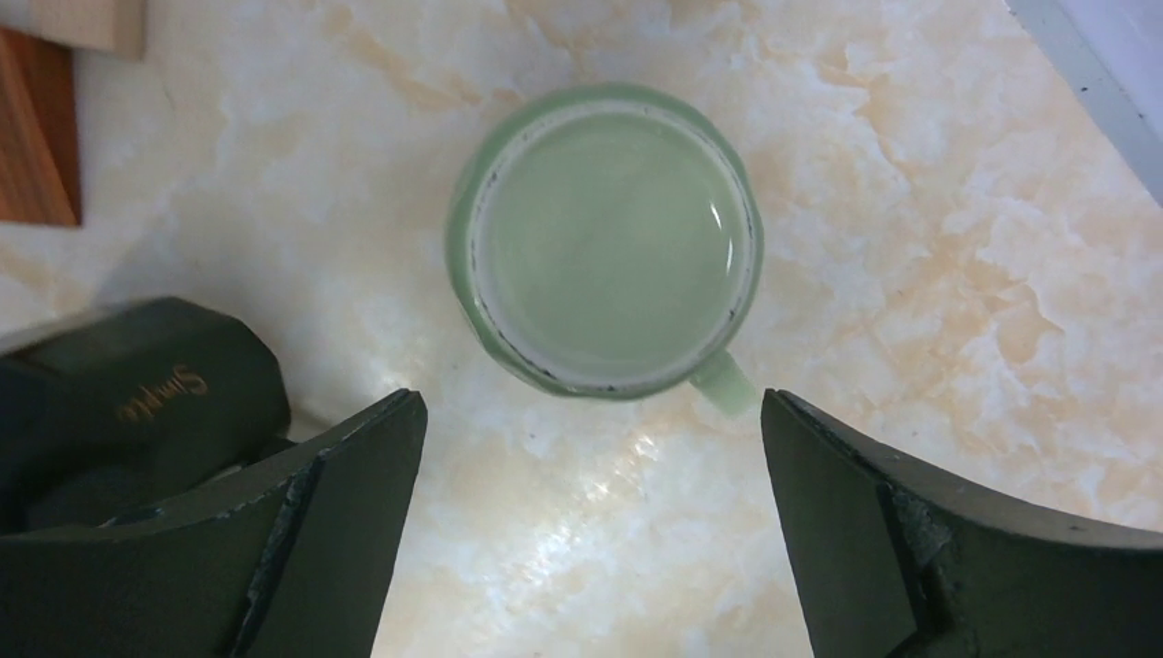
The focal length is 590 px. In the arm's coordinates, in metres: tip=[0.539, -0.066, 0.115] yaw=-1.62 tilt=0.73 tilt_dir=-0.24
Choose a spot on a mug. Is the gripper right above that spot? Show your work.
Mug: at (604, 239)
Where the gripper would land: (587, 399)
Offset right in the picture ≈ 0.003 m
Offset up in the picture ≈ 0.042 m
Picture right, in the arm's axes = (cos(yaw), sin(yaw)) = (cos(-1.62), sin(-1.62)) = (-0.049, -0.999)
Picture up, in the arm's axes = (-sin(yaw), cos(yaw)) = (0.999, -0.049)
Move = offset right * picture right + offset up * picture up = 0.003 * (-0.049, -0.999) + 0.042 * (0.999, -0.049) = (0.042, -0.005) m
New position = tip + move = (0.539, -0.066) + (0.042, -0.005) = (0.581, -0.071) m
Distance to move = sqrt(0.042^2 + (-0.005)^2) = 0.042 m
Lined up (within 0.02 m)? 0.042 >= 0.02, so no
